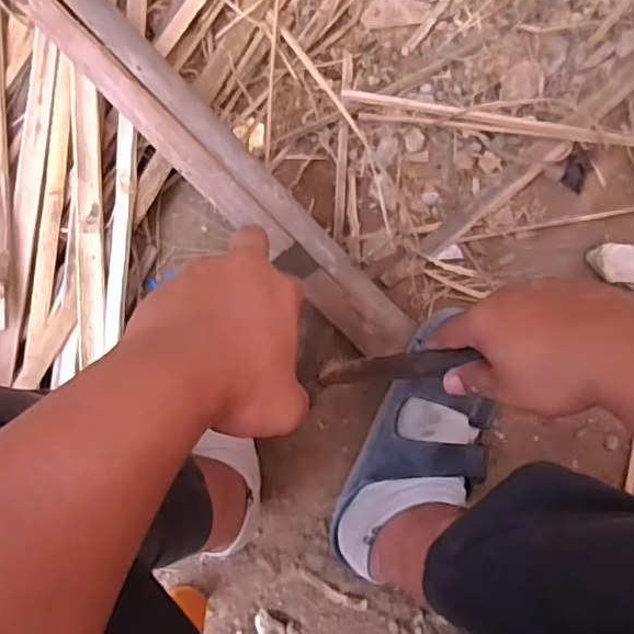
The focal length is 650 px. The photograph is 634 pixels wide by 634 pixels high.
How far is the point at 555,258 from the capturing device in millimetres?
672

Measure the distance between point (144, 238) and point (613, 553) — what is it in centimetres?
47.4

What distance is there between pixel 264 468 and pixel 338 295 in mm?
205

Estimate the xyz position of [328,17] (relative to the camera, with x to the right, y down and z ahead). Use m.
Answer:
(0.008, -0.291, 0.618)

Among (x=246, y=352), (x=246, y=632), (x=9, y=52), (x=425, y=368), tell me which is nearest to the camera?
(x=246, y=352)

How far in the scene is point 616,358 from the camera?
1.135 feet

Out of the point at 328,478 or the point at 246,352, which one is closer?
the point at 246,352

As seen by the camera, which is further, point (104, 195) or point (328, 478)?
point (328, 478)

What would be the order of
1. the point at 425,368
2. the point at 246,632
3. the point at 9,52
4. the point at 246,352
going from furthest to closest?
1. the point at 246,632
2. the point at 9,52
3. the point at 425,368
4. the point at 246,352

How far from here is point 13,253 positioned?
0.594 meters

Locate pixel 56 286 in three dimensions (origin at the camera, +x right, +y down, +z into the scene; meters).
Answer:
(-0.260, -0.030, 0.614)

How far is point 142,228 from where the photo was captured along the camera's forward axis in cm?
64.1

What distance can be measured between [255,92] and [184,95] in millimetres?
117

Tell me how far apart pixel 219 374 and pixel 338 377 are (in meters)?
0.231

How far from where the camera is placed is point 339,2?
622mm

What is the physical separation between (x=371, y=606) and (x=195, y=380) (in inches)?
18.86

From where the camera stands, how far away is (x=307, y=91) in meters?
0.648

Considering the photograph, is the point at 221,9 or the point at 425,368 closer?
the point at 425,368

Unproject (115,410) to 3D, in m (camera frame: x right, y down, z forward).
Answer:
(-0.085, 0.039, 0.265)

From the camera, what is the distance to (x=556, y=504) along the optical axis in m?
0.503

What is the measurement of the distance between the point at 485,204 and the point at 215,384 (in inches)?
17.58

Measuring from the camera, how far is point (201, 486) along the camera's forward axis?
1.721 ft

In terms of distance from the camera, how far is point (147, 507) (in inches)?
10.43
